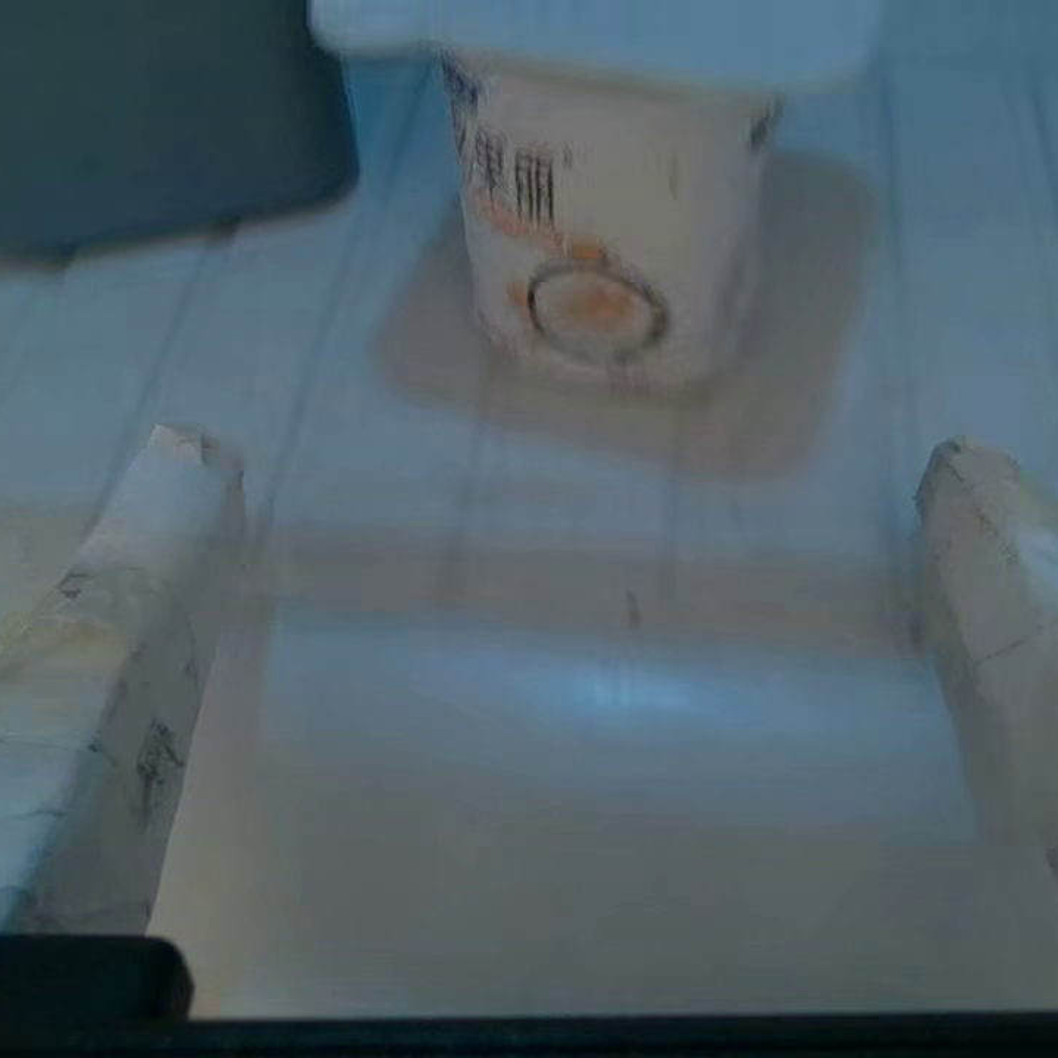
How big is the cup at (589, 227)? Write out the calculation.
Actual size ~ 4.3 cm
Endpoints: (462, 209), (752, 250)
Apparent size = sqrt((752 - 462)**2 + (250 - 209)**2) = 293 px
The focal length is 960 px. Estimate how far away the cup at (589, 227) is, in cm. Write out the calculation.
Depth = focal length * actual size / apparent size = 960 * 4.3 / 293 = 14.1 cm
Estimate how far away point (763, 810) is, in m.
0.115
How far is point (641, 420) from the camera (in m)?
0.157
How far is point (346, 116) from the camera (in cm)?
18.1
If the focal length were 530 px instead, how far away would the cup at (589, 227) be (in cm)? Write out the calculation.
Depth = focal length * actual size / apparent size = 530 * 4.3 / 293 = 7.8 cm
